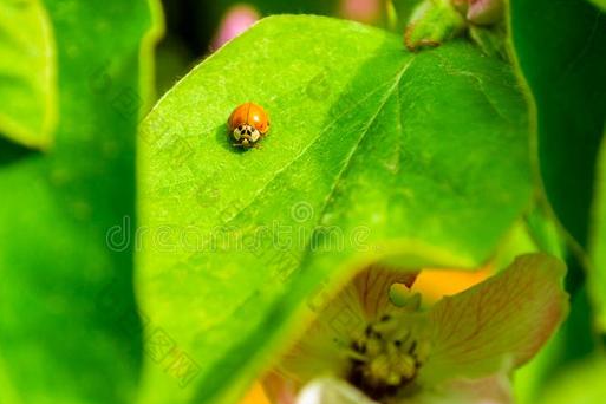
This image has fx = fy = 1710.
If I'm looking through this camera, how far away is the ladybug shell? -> Somewhere near 22.2 cm.
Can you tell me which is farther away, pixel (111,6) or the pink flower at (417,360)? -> The pink flower at (417,360) is deeper.
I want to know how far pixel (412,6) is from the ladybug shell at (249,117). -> Best guess: 3.7 cm.
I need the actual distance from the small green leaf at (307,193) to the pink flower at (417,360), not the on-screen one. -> My estimate is 3.8 cm.
